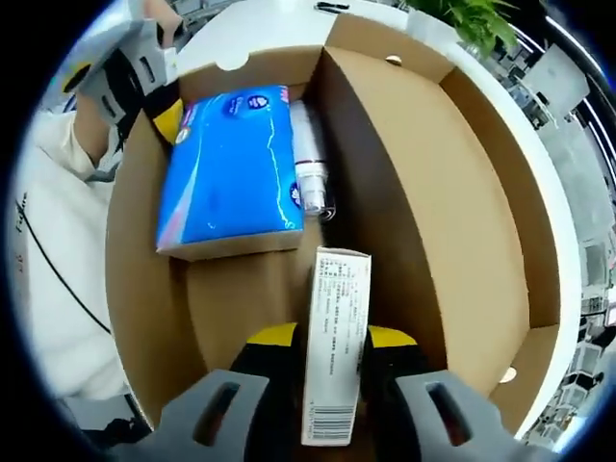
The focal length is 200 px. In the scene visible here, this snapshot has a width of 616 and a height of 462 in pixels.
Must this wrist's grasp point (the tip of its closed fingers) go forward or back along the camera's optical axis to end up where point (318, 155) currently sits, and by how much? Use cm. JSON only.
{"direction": "forward", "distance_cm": 2.1}

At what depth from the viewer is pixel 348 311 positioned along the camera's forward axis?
0.299 feet

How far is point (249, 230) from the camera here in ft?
0.345

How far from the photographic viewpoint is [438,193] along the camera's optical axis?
0.088 metres

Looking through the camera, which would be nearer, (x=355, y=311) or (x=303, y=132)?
(x=355, y=311)

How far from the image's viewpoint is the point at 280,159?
118 mm

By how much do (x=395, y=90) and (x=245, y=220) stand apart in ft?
0.444

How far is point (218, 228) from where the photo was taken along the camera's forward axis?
102mm

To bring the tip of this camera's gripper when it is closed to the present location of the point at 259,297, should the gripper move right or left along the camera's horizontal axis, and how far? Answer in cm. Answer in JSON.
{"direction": "left", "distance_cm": 6.1}

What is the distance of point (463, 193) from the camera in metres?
0.098

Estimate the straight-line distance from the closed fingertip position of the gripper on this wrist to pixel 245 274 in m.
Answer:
0.079

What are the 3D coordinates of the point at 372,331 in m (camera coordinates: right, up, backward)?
(0.024, -0.048, -0.091)

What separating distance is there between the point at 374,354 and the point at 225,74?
0.706ft

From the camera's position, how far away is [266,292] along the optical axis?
0.483 feet

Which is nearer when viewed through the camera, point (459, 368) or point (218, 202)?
point (459, 368)

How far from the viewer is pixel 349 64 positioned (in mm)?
108

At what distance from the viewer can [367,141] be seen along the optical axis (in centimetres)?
10.0

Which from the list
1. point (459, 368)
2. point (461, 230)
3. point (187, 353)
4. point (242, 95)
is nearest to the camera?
point (459, 368)

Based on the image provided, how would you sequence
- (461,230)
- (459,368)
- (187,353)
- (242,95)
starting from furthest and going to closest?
(242,95)
(187,353)
(461,230)
(459,368)

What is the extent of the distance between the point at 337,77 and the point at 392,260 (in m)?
0.127

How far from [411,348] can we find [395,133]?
0.106 m

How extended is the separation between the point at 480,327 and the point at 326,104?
7.29 inches

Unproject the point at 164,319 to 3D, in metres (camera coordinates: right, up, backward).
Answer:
(-0.109, -0.057, -0.097)

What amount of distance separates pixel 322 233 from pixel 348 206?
0.118 ft

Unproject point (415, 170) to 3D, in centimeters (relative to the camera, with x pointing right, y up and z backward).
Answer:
(4.4, 3.1, -8.7)

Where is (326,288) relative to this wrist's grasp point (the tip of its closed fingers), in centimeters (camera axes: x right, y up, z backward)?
(-1.0, 3.1, 3.5)
